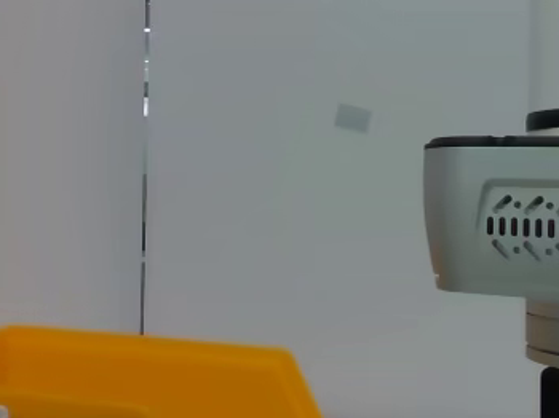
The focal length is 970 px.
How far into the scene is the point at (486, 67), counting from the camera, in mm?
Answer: 796
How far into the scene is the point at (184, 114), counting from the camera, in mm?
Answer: 891
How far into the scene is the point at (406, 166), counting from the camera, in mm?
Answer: 823
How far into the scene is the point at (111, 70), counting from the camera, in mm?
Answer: 853
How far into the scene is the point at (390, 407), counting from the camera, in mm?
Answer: 839
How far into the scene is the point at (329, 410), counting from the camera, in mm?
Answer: 859
